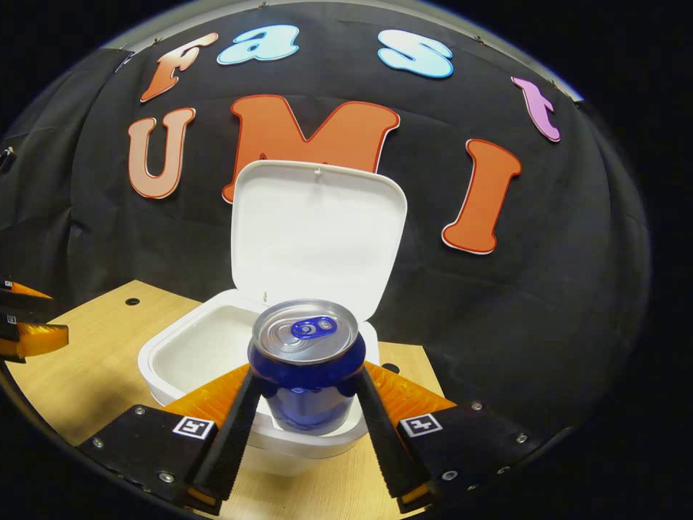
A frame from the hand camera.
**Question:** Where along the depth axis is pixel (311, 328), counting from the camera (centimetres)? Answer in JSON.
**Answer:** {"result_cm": 11.0}

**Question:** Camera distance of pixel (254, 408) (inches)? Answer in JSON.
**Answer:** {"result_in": 3.7}

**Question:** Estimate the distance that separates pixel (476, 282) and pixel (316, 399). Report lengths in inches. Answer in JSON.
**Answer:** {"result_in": 22.2}

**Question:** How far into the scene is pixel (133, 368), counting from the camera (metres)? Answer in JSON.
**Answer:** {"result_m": 0.280}

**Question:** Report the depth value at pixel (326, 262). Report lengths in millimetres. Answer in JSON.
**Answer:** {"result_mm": 255}

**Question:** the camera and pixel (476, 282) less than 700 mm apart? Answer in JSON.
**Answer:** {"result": true}

